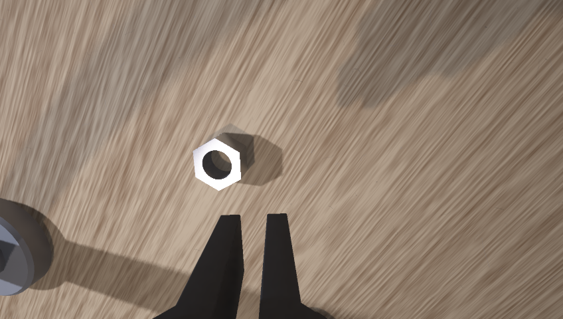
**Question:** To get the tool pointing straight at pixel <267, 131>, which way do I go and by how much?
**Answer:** right 0.0 centimeters / up 1.9 centimeters

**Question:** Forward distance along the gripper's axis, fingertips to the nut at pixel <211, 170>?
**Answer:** about 10.9 centimeters

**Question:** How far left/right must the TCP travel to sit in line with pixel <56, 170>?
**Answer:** left 17.1 centimeters

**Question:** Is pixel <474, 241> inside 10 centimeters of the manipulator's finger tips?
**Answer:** no

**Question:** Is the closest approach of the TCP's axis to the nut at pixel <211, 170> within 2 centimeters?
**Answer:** no

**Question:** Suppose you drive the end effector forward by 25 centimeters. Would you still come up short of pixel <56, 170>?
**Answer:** no

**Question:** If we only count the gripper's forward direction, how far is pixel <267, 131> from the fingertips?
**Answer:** about 11.0 centimeters

